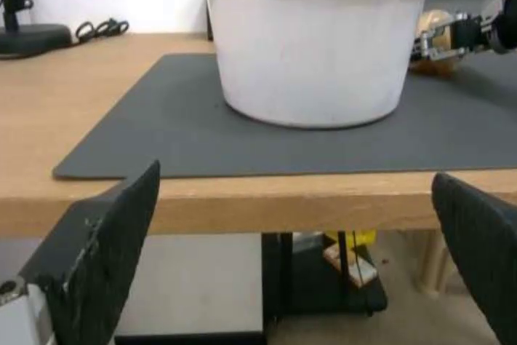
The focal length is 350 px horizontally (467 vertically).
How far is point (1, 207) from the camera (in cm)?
26.6
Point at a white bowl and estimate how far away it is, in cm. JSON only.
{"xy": [315, 49], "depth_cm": 30.3}
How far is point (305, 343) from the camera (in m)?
1.191
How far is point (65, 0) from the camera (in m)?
0.826
